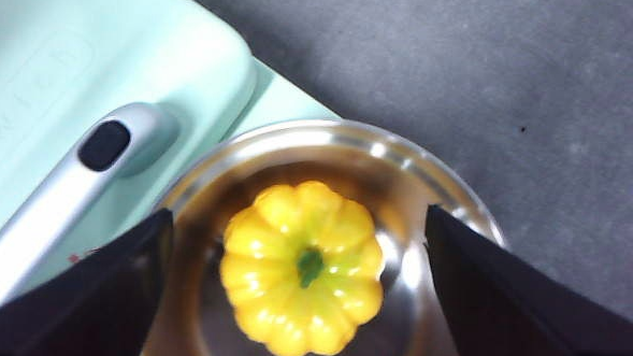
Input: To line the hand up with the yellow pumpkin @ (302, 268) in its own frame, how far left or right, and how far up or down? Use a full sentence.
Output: The in-plane displacement from the gripper axis to the yellow pumpkin @ (302, 268) amounts to 0.1 cm to the right and 7.3 cm down.
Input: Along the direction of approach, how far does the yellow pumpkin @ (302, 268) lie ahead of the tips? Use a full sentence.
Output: Projected onto the approach axis, the distance from the fingertips to the yellow pumpkin @ (302, 268) comes to 7.1 cm.
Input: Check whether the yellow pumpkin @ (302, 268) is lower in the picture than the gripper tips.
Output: Yes.
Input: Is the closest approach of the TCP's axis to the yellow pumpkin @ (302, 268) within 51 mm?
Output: No
